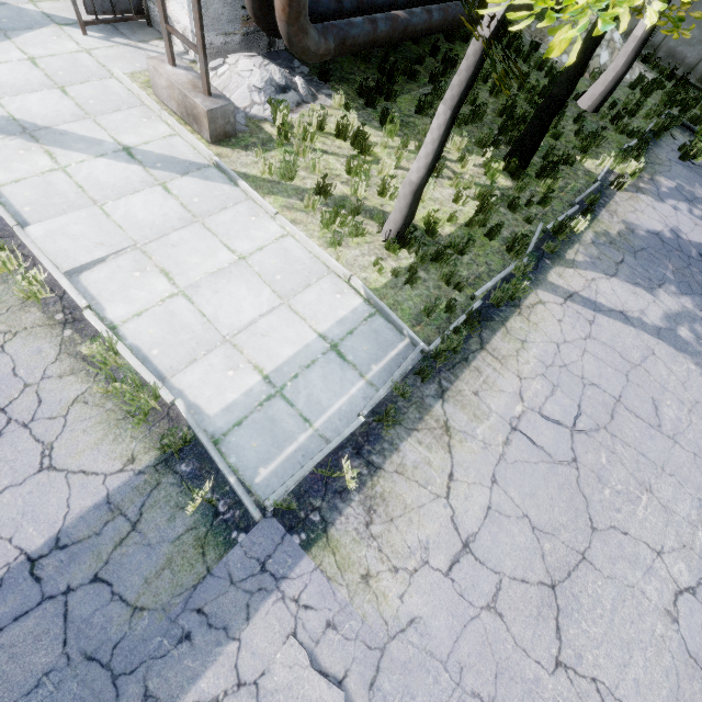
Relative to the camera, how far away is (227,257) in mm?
5328

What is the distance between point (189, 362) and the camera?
14.5ft

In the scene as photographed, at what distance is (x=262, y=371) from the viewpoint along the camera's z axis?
15.0 ft

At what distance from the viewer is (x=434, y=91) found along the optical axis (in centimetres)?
862

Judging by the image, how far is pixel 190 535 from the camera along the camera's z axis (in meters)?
3.55

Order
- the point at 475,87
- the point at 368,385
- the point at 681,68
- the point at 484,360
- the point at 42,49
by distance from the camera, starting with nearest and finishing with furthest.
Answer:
the point at 368,385, the point at 484,360, the point at 42,49, the point at 475,87, the point at 681,68

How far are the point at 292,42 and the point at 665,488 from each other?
31.8 feet

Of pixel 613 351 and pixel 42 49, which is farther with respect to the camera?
pixel 42 49

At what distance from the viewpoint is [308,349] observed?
16.0 feet

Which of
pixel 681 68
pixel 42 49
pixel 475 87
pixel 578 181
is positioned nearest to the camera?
pixel 42 49

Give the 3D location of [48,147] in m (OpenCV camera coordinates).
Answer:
(-4.82, -3.24, 5.60)

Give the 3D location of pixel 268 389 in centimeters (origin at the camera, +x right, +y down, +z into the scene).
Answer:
(-105, 50, 446)

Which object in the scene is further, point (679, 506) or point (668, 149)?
point (668, 149)

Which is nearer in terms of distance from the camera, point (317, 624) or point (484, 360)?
point (317, 624)

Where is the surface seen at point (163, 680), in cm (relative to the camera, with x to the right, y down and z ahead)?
(-161, 284, 302)

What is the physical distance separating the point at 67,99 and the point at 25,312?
457 centimetres

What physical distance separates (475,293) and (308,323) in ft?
9.47

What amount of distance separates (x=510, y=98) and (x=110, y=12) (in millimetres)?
9936

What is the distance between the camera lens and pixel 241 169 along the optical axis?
249 inches

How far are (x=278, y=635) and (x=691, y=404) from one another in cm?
722

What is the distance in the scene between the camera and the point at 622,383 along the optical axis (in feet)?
19.2

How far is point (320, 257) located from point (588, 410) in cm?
482

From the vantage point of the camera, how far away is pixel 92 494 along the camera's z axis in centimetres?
354
